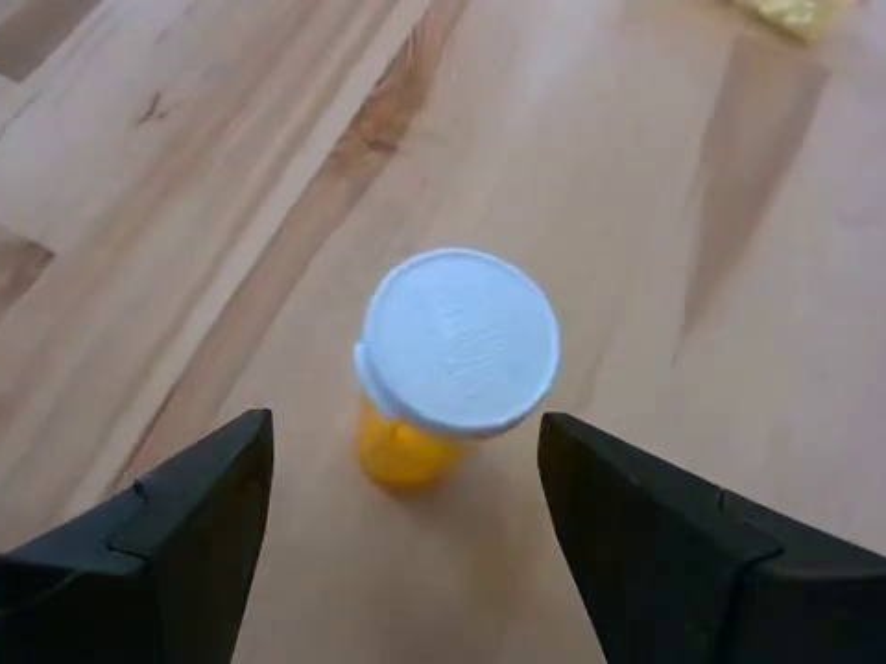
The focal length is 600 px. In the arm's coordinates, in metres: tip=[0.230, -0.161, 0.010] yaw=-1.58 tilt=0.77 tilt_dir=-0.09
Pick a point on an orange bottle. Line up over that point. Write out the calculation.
Orange bottle: at (443, 375)
Spot straight below the gripper: (418, 440)
Offset right in the image ≈ -0.003 m
Offset up in the image ≈ -0.001 m
Image right, in the arm's axes = (cos(yaw), sin(yaw)) = (cos(-1.58), sin(-1.58)) = (-0.009, -1.000)
Image up, in the arm's axes = (-sin(yaw), cos(yaw)) = (1.000, -0.009)
Move = offset right × image right + offset up × image up = -0.003 × (-0.009, -1.000) + (-0.001) × (1.000, -0.009) = (-0.001, 0.003) m
Target = tip + move = (0.230, -0.161) + (-0.001, 0.003) = (0.229, -0.158) m
Length of the move = √((-0.001)² + 0.003²) = 0.003 m
Already lined up (within 0.02 m)? 0.003 < 0.02, so yes
